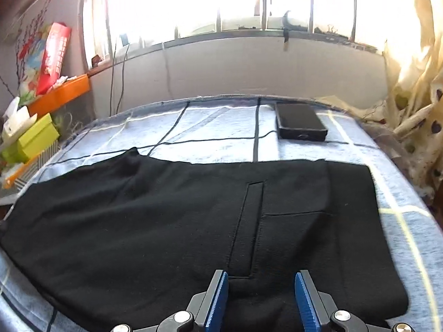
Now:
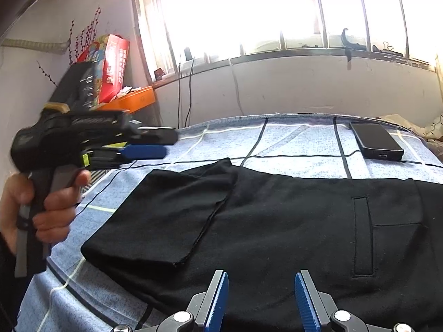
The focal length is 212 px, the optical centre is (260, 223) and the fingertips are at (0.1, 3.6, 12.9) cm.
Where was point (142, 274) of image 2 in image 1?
[46, 275]
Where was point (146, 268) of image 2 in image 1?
[48, 268]
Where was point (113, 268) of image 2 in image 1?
[29, 271]
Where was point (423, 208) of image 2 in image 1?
[331, 193]
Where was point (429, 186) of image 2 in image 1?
[344, 167]
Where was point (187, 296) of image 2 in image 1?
[80, 297]
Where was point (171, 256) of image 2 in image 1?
[69, 256]
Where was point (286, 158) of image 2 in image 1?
[194, 143]
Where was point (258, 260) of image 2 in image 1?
[135, 258]
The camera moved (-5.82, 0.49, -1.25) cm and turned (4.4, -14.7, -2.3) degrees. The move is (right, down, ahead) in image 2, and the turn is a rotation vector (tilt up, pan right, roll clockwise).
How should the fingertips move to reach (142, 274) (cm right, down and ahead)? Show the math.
Same point in image 1: (46, 275)
Lens distortion: too large to triangulate
Estimated depth ~ 17.7 cm
Right of the camera ~ -11.4 cm
Down from the camera ~ 4.9 cm
Offset = (right, down, depth) - fingertips = (-11.4, 4.9, 17.7) - (0.1, 3.6, 12.9) = (-11.5, 1.3, 4.8) cm
Between the fingers? no
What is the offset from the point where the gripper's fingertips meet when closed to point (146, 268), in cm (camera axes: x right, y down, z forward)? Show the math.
Same point in image 1: (48, 268)
Lens distortion: too large to triangulate
Estimated depth ~ 18.1 cm
Right of the camera ~ -11.1 cm
Down from the camera ~ 4.4 cm
Offset = (right, down, depth) - fingertips = (-11.1, 4.4, 18.1) - (0.1, 3.6, 12.9) = (-11.2, 0.8, 5.2) cm
Between the fingers? no
